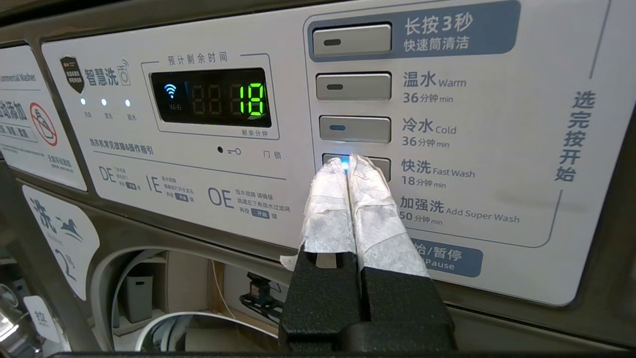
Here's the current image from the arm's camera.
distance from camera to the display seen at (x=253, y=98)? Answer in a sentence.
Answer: Looking through the camera, the display seen at (x=253, y=98) is about 149 mm away.
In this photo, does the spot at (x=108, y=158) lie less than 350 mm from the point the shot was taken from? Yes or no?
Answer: yes
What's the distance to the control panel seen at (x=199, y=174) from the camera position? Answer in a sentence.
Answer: The z-distance from the camera to the control panel seen at (x=199, y=174) is 185 mm.
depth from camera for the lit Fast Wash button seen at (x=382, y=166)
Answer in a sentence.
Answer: Measured from the camera, the lit Fast Wash button seen at (x=382, y=166) is 131 mm away.
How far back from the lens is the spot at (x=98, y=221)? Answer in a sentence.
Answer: Along the camera's viewing axis, the spot at (x=98, y=221) is 269 mm out.
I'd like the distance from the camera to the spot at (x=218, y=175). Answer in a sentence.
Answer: Along the camera's viewing axis, the spot at (x=218, y=175) is 177 mm out.
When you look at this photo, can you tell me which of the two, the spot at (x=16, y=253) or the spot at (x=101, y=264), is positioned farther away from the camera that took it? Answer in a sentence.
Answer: Between the spot at (x=16, y=253) and the spot at (x=101, y=264), the object deeper in the scene is the spot at (x=16, y=253).
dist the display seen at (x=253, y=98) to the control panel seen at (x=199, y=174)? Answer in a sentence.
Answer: The direct distance between the display seen at (x=253, y=98) and the control panel seen at (x=199, y=174) works out to 63 mm.
